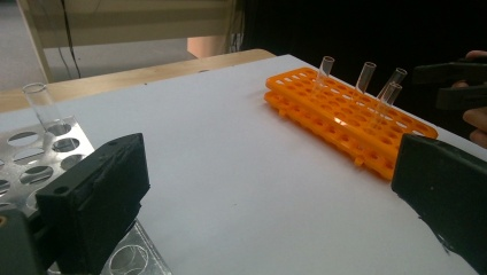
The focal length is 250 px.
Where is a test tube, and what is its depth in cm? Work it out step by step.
Pixel: (36, 92)
Edges: (31, 83), (60, 134)
Apparent size = √((60 - 31)² + (134 - 83)²) = 59 px
Real size ≈ 4.4 cm
Depth = focal length · real size / apparent size = 250 · 4.4 / 59 = 18.6 cm
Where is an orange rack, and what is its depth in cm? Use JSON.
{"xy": [333, 111], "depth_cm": 35.6}
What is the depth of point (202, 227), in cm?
23.9
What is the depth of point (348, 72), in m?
1.171
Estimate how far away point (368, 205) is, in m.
0.293
